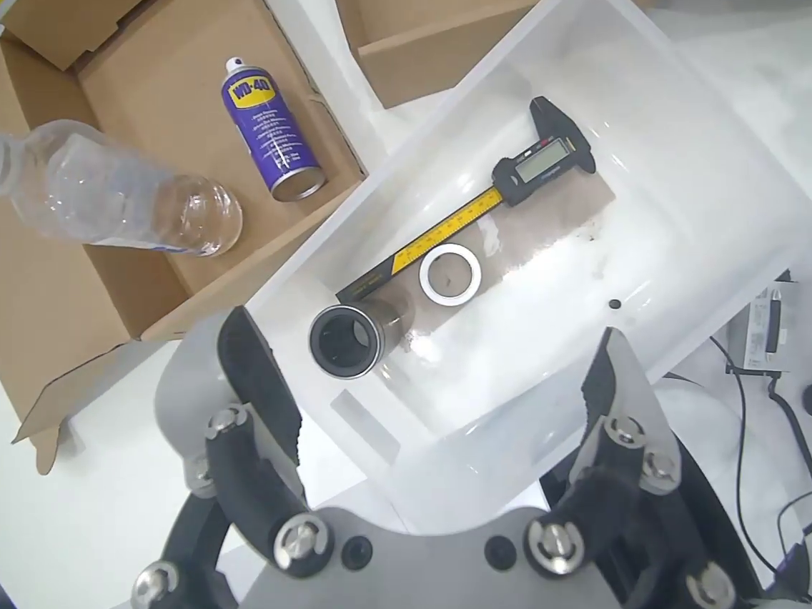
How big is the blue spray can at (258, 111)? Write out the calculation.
Actual size ≈ 12.1 cm
Endpoints: (230, 58), (304, 197)
Apparent size = √((304 − 230)² + (197 − 58)²) = 157 px
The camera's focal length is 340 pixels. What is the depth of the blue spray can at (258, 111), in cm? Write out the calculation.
Distance = focal length × actual size ÷ apparent size = 340 × 12.1 ÷ 157 = 26.2 cm
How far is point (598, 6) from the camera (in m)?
0.18
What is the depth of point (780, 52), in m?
0.25
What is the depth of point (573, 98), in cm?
26.7
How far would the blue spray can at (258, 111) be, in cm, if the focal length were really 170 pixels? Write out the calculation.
Distance = focal length × actual size ÷ apparent size = 170 × 12.1 ÷ 157 = 13.1 cm
